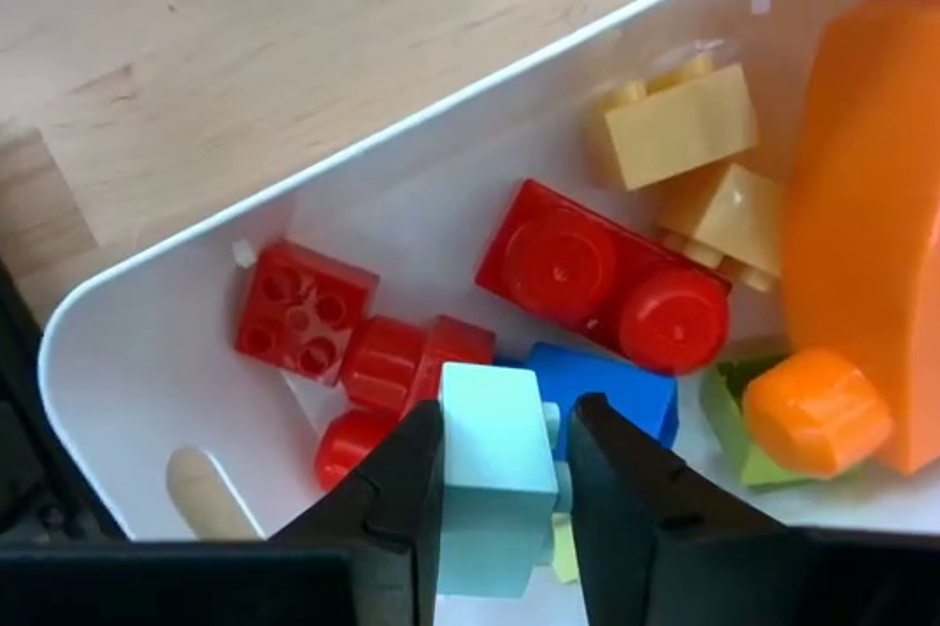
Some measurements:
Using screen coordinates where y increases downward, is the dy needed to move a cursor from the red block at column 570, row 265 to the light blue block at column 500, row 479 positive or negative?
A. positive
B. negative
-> A.
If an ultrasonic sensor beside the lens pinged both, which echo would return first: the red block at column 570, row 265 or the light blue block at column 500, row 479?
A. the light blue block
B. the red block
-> A.
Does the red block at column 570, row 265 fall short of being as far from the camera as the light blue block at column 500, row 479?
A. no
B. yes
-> A.
